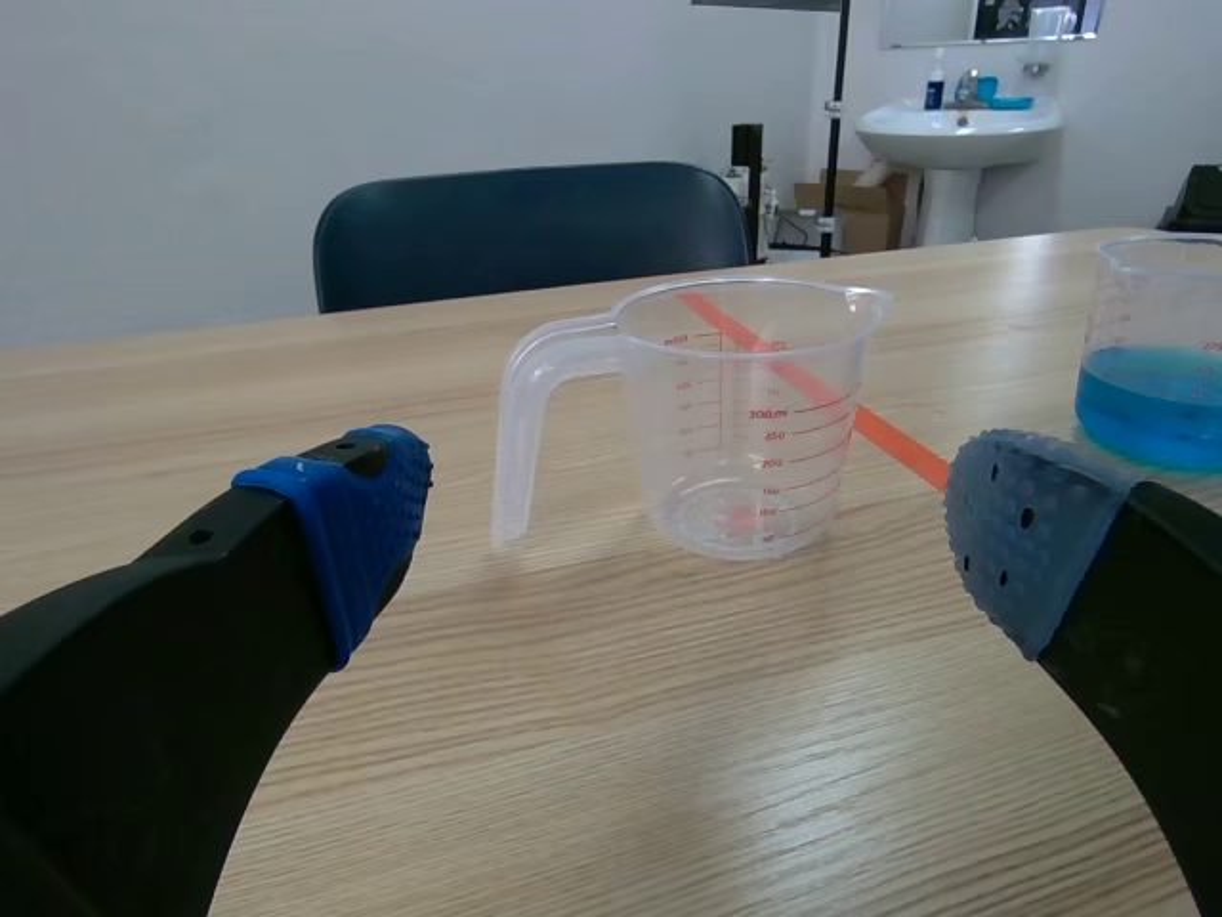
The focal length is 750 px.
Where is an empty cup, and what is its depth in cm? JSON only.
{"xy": [737, 411], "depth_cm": 23.4}
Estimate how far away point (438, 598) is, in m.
0.263
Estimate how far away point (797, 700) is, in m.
0.214
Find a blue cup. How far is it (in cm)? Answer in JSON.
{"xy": [1154, 362], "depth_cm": 30.9}
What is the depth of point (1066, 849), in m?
0.170
